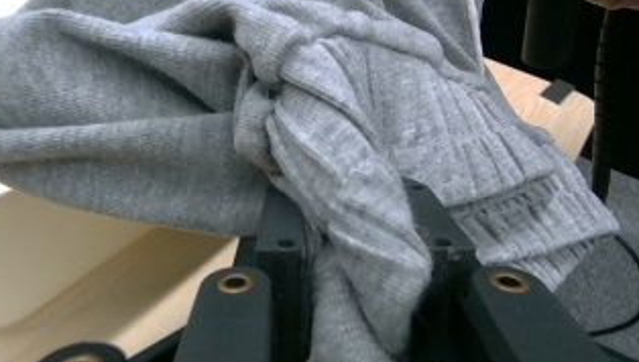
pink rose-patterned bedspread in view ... NO
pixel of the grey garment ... (x=326, y=141)
